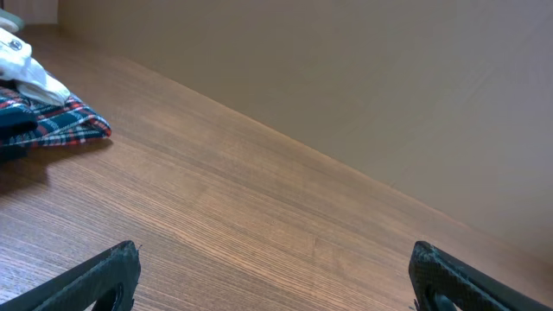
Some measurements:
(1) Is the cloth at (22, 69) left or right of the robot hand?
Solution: Left
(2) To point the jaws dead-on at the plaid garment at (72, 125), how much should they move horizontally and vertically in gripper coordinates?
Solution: Left: 23.4cm, then down: 3.6cm
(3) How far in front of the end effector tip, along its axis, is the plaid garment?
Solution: 22.8cm
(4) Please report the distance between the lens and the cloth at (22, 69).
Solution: 26.7cm
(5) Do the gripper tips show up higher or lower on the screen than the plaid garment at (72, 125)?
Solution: Lower
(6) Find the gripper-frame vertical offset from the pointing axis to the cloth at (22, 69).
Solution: Up: 3.0cm
